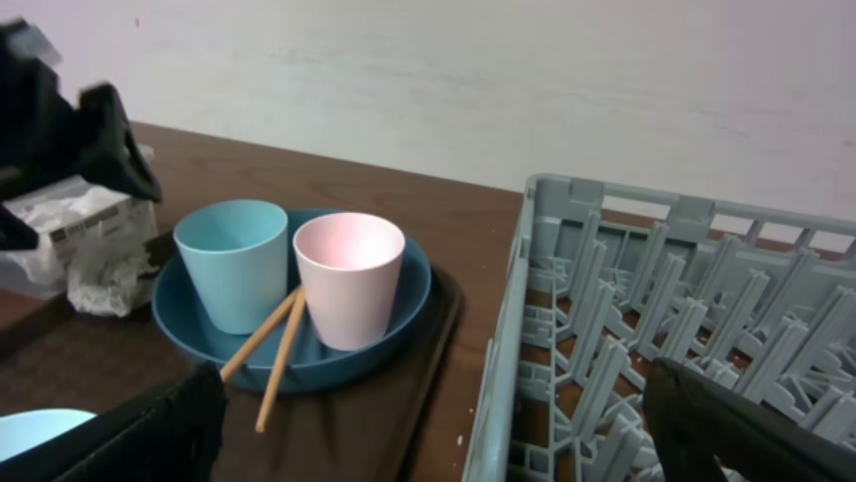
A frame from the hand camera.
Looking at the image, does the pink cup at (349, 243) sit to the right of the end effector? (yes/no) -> No.
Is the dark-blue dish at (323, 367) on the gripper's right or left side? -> left
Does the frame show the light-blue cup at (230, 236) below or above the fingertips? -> Above.
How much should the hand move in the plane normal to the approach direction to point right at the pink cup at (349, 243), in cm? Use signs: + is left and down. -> [5.7, 6.7]
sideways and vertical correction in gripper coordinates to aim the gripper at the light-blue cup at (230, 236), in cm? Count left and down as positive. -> [15.0, 6.5]
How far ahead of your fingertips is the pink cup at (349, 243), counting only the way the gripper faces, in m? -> 0.224
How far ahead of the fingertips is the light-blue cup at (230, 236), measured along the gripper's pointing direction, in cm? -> 23.0
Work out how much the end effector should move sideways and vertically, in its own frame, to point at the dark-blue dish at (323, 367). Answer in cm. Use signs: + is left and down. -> [6.3, 11.1]
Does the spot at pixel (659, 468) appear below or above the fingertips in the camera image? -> Below.
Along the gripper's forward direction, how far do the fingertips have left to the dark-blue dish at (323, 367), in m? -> 0.137
